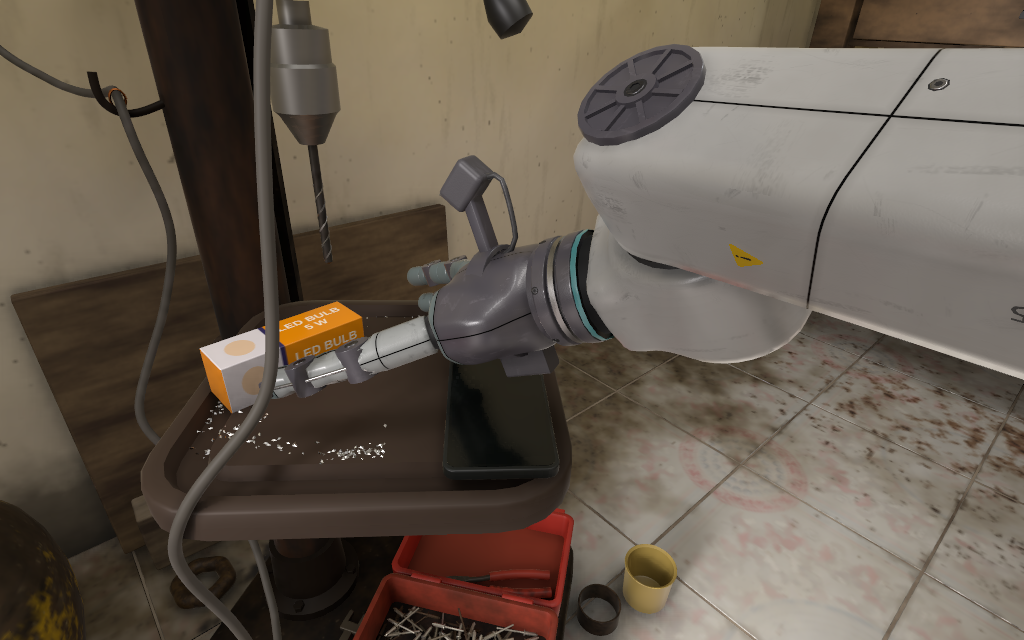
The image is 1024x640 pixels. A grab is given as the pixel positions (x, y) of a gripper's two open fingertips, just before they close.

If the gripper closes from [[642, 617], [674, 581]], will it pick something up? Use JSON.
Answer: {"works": false, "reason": "blocked"}

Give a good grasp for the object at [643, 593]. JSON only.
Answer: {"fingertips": [[613, 585], [674, 609]]}

